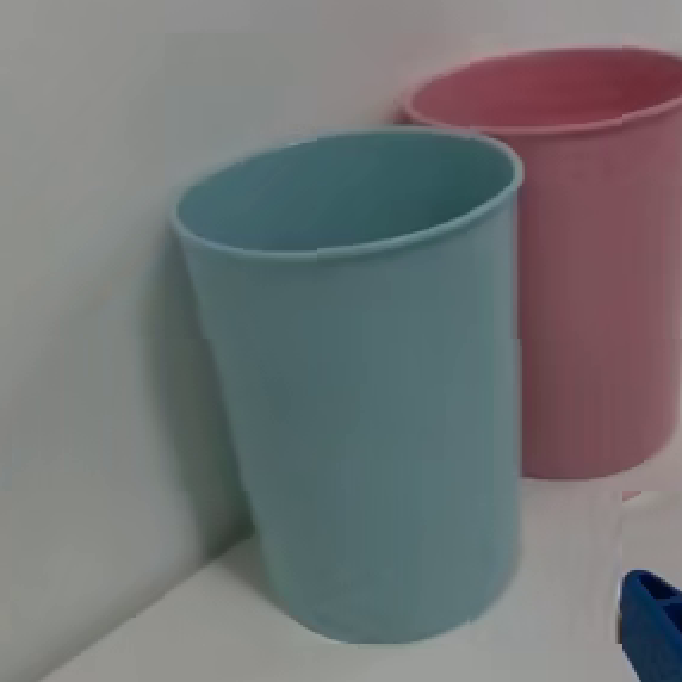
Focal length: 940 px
1. What's the minimum gripper opening that fits around the light blue bin at pixel (x=356, y=389)? Report lengths in cm. Number only.
14.7
2. How far back from the lens is the light blue bin at pixel (x=356, y=389)? Report lengths in cm. Number only.
40.9
3. For this image, determine the depth of the pink bin at pixel (x=578, y=253). Report lengths in cm. Number only.
49.7
4. How long is the light blue bin at pixel (x=356, y=389) in actual size? Report lengths in cm. Number only.
27.0
